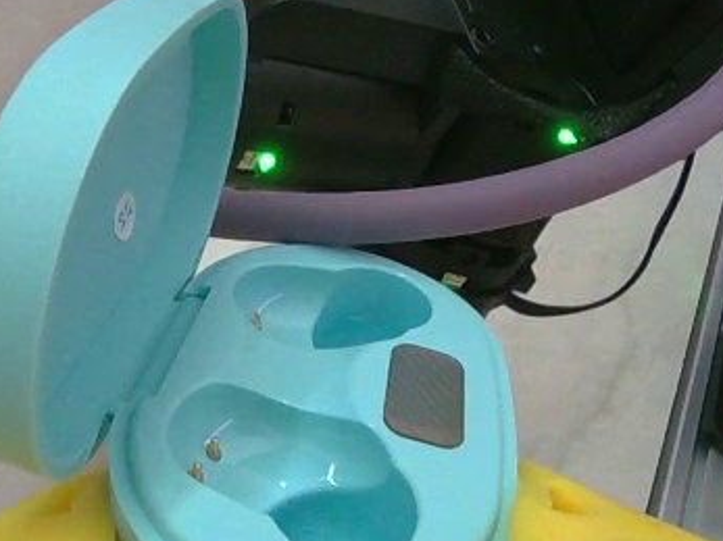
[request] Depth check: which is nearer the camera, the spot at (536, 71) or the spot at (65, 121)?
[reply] The spot at (65, 121).
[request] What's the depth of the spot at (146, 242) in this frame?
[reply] Approximately 3.7 inches.
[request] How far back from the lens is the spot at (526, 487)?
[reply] Approximately 3.4 inches.
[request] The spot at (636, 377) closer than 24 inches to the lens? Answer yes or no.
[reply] Yes.
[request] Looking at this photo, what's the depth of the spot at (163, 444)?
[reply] Approximately 3.0 inches.
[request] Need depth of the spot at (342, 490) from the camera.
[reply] Approximately 3.2 inches.
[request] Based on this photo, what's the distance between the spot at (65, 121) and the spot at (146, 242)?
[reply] Approximately 1.3 inches.
